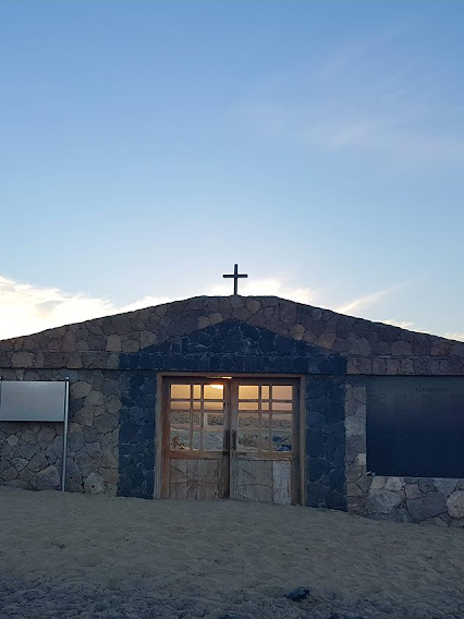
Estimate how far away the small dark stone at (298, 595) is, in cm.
544.7
